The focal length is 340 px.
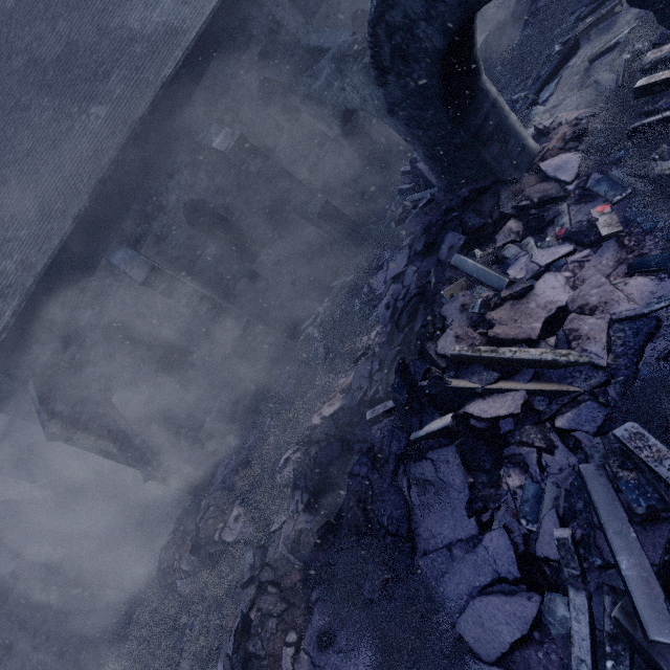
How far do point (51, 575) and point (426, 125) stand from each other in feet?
59.6

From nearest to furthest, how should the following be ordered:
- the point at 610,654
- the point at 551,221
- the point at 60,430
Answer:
the point at 610,654 → the point at 551,221 → the point at 60,430

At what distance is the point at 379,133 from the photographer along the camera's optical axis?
38.1 feet

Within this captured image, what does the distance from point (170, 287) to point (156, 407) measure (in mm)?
4171

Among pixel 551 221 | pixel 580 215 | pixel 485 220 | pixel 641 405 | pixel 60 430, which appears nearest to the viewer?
pixel 641 405

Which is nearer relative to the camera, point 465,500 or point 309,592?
point 465,500

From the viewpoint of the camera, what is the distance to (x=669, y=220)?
388 cm

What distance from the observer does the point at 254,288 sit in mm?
11172

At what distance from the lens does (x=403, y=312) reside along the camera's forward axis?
20.4ft

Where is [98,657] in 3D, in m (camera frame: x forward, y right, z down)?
(11.60, -8.18, 11.18)

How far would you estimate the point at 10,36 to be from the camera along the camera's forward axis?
33.9 feet

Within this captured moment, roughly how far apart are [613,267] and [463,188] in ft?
11.5

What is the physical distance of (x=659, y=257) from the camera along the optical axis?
3.71 m

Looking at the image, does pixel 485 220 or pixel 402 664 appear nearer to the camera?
pixel 402 664

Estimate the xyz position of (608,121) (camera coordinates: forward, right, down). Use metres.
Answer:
(5.07, 4.15, -3.23)

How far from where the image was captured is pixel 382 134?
1167cm

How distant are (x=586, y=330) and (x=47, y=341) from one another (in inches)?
487

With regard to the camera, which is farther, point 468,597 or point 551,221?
point 551,221

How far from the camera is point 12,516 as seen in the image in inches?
581

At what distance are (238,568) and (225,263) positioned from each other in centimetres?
822

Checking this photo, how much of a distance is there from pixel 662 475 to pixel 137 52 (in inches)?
546

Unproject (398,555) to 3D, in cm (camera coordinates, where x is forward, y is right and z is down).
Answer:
(421, 80, 277)

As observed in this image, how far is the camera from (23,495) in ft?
52.3
